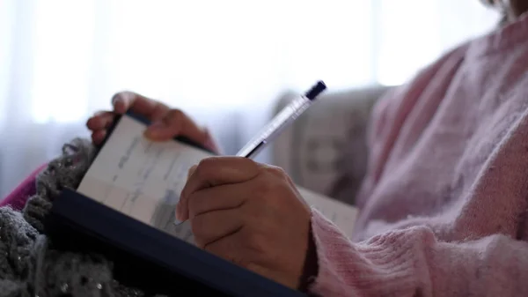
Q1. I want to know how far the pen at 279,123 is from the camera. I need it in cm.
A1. 54.7 centimetres or so.

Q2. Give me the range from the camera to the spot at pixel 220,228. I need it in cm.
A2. Close to 45.2 centimetres.

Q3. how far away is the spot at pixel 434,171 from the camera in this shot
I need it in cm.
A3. 60.1 centimetres from the camera.

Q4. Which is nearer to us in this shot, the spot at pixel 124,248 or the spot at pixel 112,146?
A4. Closer: the spot at pixel 124,248

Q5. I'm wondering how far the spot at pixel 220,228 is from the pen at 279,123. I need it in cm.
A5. I get 11.7 centimetres.

